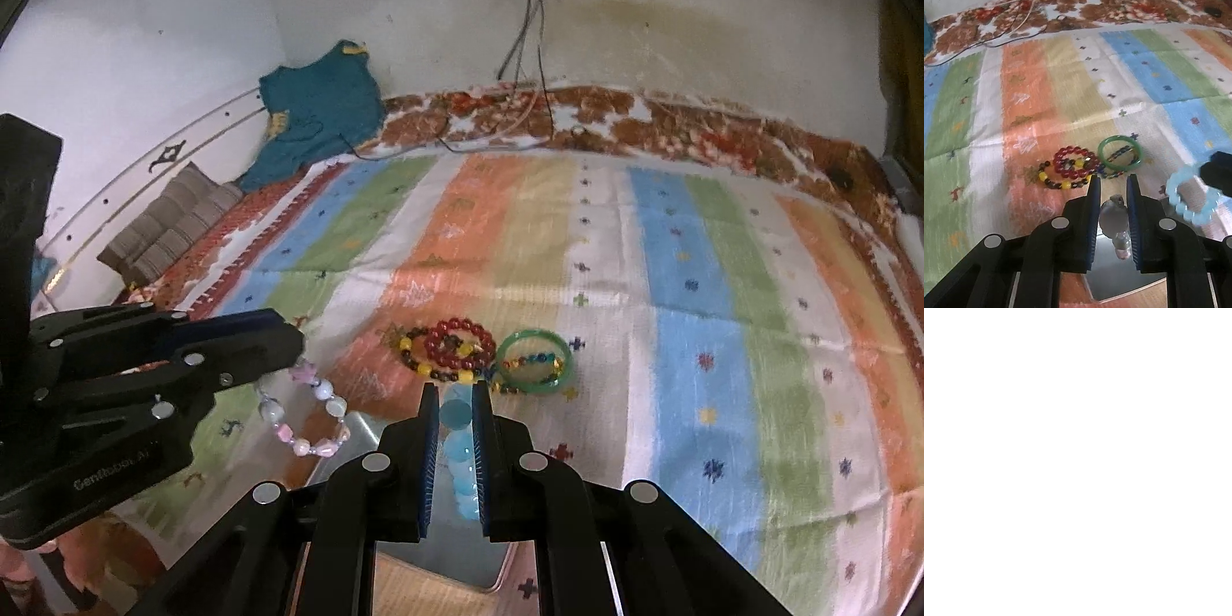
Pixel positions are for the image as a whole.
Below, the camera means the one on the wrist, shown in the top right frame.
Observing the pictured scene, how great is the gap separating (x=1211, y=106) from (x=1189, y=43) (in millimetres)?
338

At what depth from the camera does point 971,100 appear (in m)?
0.457

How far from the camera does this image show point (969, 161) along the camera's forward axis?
0.358 m

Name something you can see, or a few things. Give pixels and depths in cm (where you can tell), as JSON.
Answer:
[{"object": "light blue bead bracelet", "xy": [1191, 197]}, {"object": "floral sheet", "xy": [1127, 7], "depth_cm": 74.3}, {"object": "tin", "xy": [1127, 279], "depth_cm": 24.2}, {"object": "red bead bracelet", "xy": [1075, 161]}, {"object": "striped cloth", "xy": [1045, 93], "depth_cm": 46.2}, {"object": "multicoloured bead strand", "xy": [1118, 154]}]

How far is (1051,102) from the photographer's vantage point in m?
0.443

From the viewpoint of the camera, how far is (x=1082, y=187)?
0.333 m

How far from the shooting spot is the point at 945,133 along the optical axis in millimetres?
402

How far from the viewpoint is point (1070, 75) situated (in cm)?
49.8

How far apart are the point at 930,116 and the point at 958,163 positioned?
0.191m

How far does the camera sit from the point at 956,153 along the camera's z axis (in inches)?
14.50

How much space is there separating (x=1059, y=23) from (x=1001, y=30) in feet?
0.702

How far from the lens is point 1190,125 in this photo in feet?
1.274

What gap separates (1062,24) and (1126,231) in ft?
2.473

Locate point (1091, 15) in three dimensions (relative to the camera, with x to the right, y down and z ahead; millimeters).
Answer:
(36, -524, 716)

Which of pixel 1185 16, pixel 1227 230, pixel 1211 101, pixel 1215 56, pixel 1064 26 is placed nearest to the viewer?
pixel 1227 230

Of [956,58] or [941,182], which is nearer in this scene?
[941,182]

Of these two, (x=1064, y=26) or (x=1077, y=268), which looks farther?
(x=1064, y=26)

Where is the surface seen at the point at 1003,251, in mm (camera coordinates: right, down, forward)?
(-27, 34, 69)
